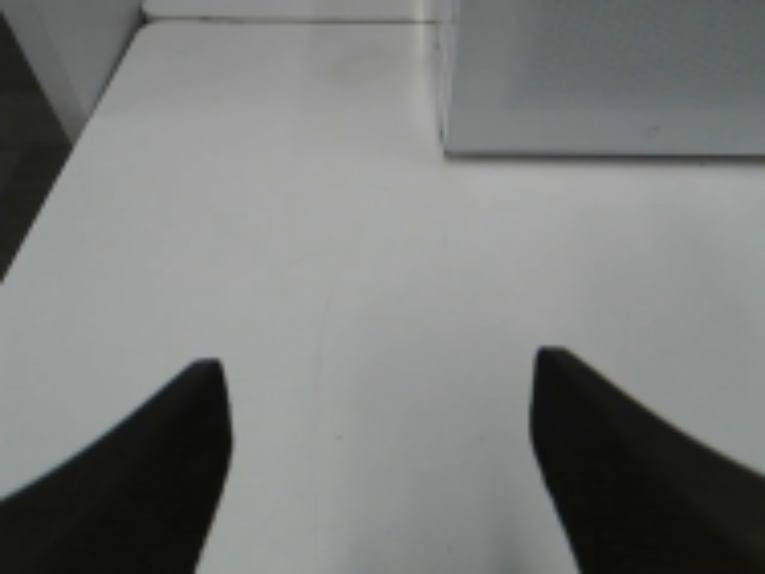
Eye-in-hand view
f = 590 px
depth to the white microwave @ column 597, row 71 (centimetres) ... 45.4
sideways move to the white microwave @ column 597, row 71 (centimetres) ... right by 17.1
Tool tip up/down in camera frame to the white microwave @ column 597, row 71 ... up
